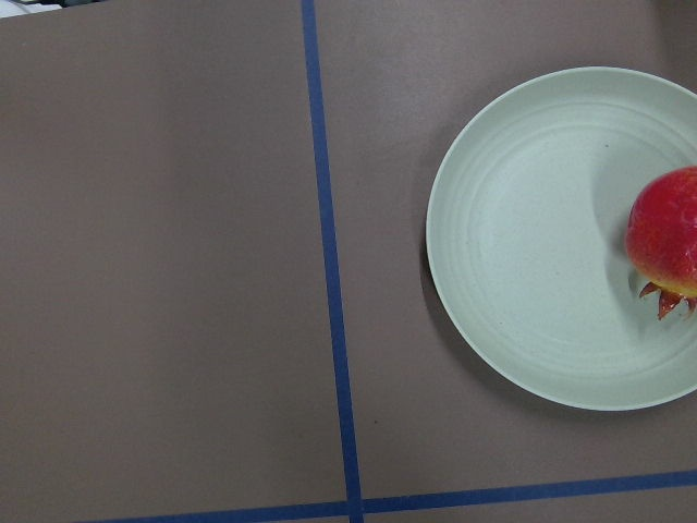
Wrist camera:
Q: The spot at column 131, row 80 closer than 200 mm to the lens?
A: No.
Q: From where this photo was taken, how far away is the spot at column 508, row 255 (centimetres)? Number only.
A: 36.1
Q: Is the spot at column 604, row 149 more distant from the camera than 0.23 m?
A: Yes.
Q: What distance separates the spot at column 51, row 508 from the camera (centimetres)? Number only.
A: 37.2
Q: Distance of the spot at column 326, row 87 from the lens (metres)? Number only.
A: 0.387
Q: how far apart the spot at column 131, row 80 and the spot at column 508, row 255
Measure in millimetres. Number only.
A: 322
